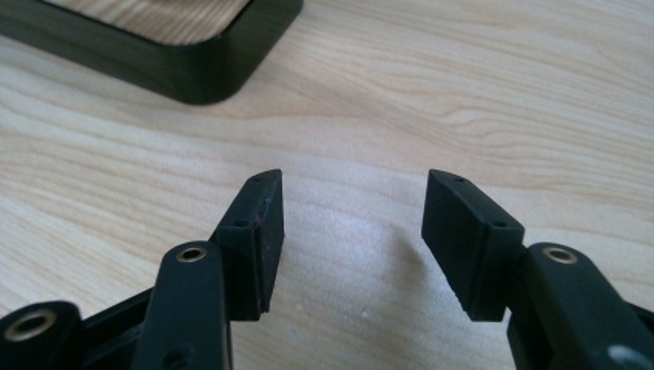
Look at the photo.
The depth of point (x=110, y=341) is 60mm.
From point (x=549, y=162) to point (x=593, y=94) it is 52mm.
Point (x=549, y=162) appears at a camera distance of 137mm.
